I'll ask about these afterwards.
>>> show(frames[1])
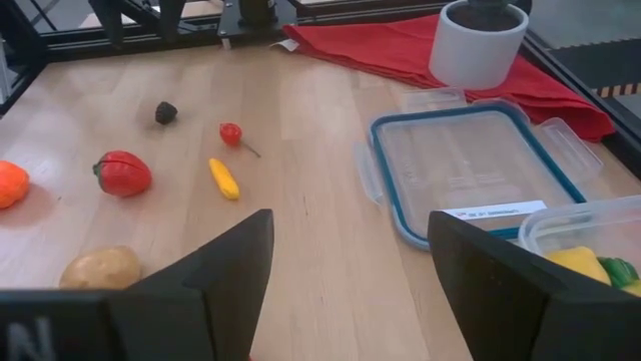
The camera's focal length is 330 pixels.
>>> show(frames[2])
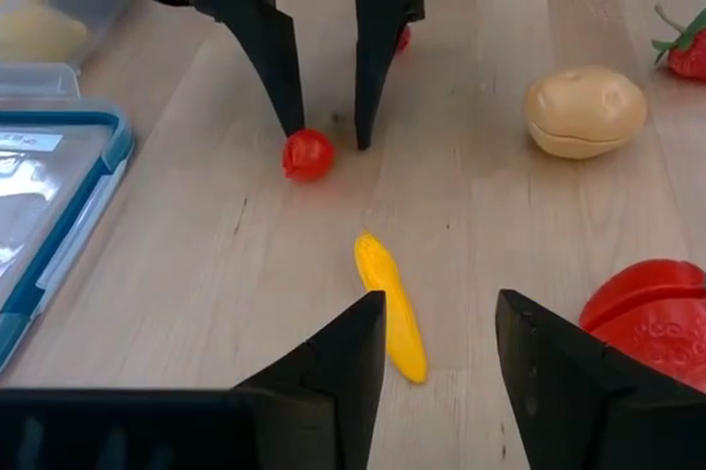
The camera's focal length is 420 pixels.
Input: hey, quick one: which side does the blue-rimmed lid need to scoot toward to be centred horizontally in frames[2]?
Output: right
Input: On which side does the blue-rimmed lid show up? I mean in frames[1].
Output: right
